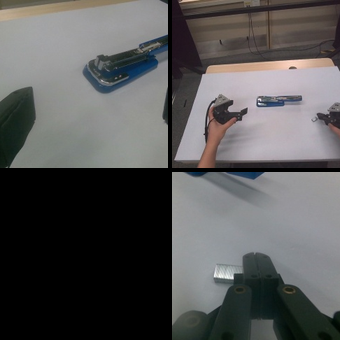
Q: Between the staple strip @ (x=227, y=273) and the surface at (x=337, y=179), which is further from where the shot was taken?
Options: the staple strip @ (x=227, y=273) | the surface at (x=337, y=179)
A: the surface at (x=337, y=179)
Q: In this picture, how far from the camera is the surface at (x=289, y=195)?
Options: 0.10 m | 0.05 m | 0.18 m
A: 0.18 m
Q: How far is the surface at (x=224, y=325) from where the picture was taken?
Options: 0.08 m | 0.05 m
A: 0.05 m
Q: How far off is the surface at (x=182, y=235) from whoever took this picture?
Options: 0.06 m | 0.14 m
A: 0.14 m
Q: need distance the surface at (x=182, y=235) to the surface at (x=337, y=179)
Options: 0.29 m | 0.21 m
A: 0.21 m
Q: Looking at this photo, what's the depth of the surface at (x=216, y=238)?
Options: 0.14 m | 0.09 m
A: 0.14 m
